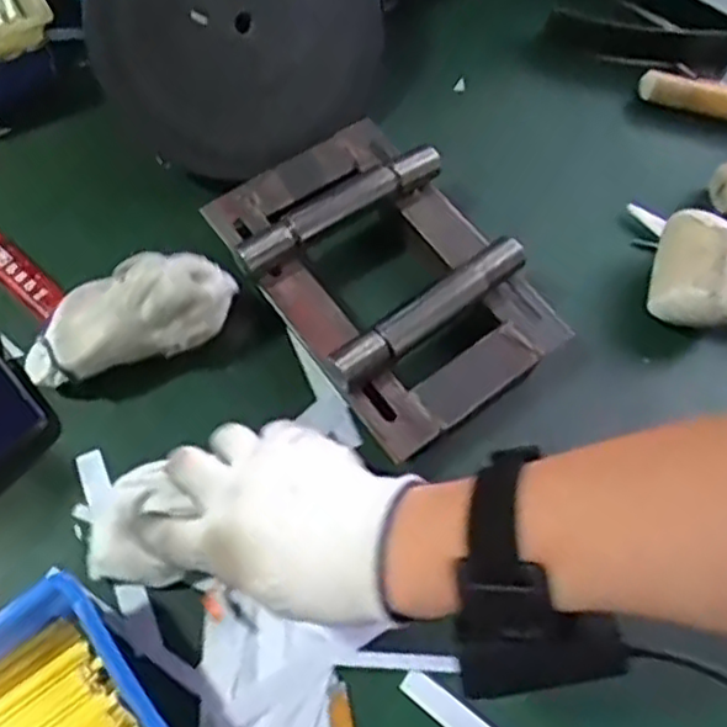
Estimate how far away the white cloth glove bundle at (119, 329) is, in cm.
46.3
